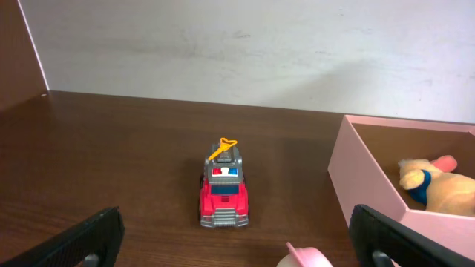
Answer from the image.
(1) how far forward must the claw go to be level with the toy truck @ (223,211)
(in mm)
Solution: 139 mm
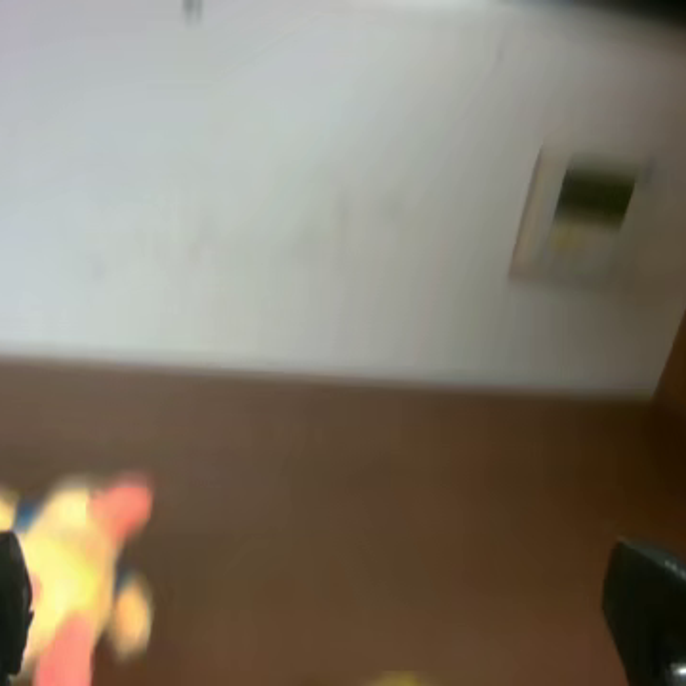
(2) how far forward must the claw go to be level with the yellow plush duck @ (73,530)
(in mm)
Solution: 169 mm
